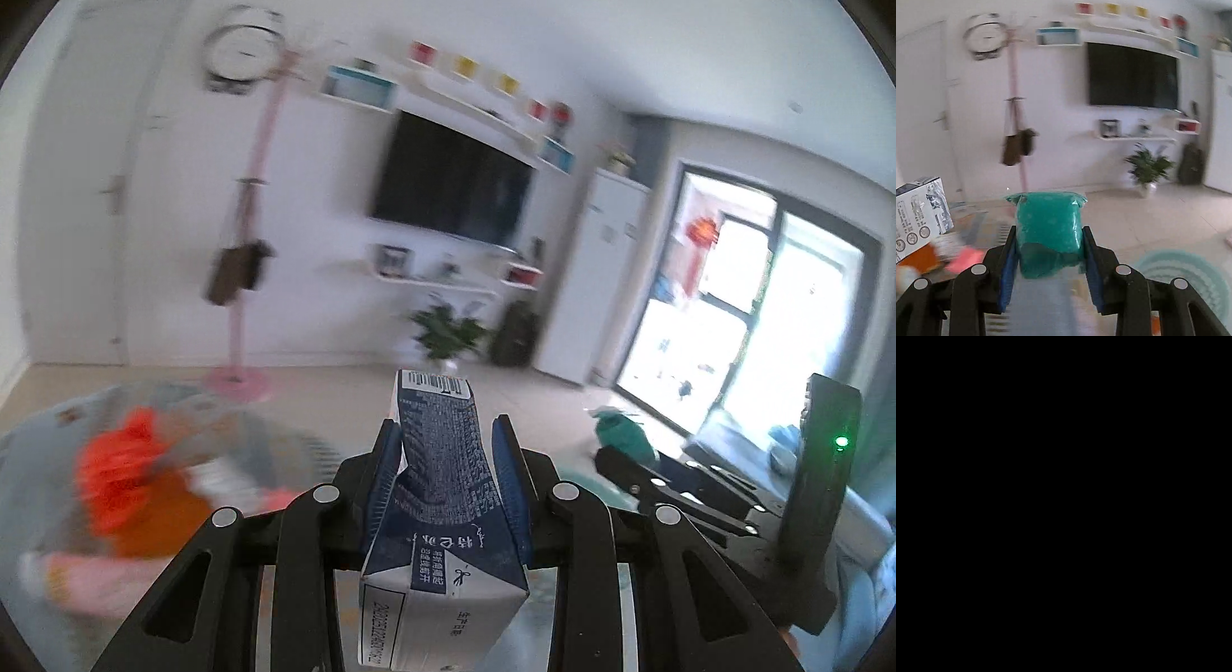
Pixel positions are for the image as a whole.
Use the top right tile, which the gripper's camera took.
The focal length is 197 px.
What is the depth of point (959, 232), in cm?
37.7
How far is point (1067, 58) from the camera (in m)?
1.483
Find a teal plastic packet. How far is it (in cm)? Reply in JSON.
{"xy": [1049, 233], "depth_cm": 9.9}
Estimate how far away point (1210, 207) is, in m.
1.513
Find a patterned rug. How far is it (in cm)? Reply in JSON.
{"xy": [1039, 329], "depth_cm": 20.5}
